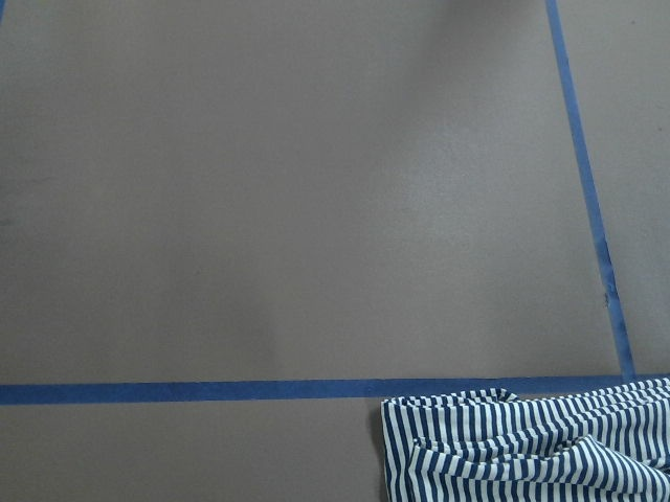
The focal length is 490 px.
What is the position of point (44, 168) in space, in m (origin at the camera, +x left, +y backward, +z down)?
(0.170, -0.283, -0.050)

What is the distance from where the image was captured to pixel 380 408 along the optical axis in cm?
27.3

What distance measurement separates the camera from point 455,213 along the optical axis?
1.045ft

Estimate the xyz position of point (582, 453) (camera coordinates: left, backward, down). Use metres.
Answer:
(-0.139, -0.273, 0.112)

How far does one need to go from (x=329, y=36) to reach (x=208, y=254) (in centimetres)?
18.1

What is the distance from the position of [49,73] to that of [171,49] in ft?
0.248

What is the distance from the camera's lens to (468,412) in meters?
0.267

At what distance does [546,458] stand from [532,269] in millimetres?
114

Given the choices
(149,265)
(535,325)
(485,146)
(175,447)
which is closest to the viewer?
(175,447)

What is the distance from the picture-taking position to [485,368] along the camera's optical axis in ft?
0.952

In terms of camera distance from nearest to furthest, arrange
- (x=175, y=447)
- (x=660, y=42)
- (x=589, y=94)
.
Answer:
(x=175, y=447), (x=589, y=94), (x=660, y=42)

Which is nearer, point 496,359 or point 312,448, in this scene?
point 312,448

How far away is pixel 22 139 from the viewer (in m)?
0.286

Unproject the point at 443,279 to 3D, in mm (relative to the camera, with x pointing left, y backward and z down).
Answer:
(-67, -303, 16)

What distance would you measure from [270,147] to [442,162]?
11.5cm

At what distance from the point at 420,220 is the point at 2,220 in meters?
0.244

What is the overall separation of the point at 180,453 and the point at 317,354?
0.286 feet

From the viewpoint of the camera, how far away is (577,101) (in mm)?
365

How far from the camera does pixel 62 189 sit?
281mm

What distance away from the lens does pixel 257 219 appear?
0.295m

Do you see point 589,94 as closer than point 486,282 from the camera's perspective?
No

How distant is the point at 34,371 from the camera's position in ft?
0.819

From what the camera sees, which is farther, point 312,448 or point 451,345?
point 451,345
